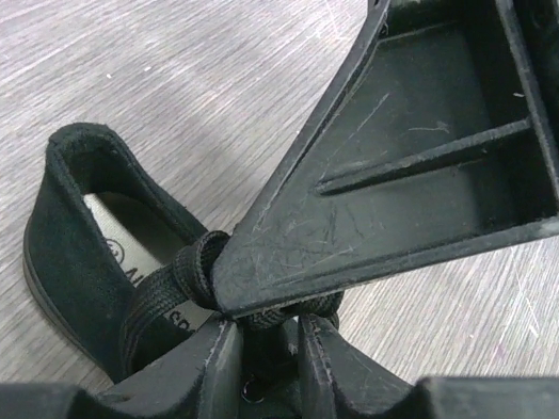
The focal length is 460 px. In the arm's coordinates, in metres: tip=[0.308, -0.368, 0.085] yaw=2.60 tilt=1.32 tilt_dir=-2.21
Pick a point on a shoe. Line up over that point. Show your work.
Shoe: pixel (133, 235)
Going straight down, the gripper lands at: (266, 313)
Offset right in the image ≈ -0.042 m
Offset up in the image ≈ 0.040 m
Image right, in the arm's axes = (cos(yaw), sin(yaw)) = (cos(2.60), sin(2.60)) = (-0.857, 0.516)
Image up, in the arm's axes = (-sin(yaw), cos(yaw)) = (-0.516, -0.857)
Move = offset right × image right + offset up × image up = -0.042 × (-0.857, 0.516) + 0.040 × (-0.516, -0.857) = (0.015, -0.056) m
New position = tip + move = (0.308, -0.368) + (0.015, -0.056) = (0.323, -0.424) m
Distance to move = √(0.015² + (-0.056)²) = 0.058 m
Lined up already (within 0.02 m)? 0.058 ≥ 0.02, so no
